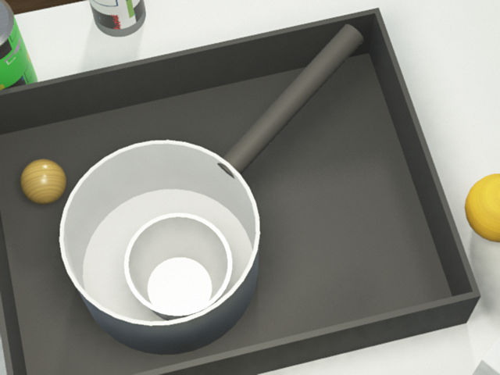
I need the width of the ball.
A. 2.9 cm B. 1.4 cm C. 4.2 cm D. 2.0 cm
-> C.
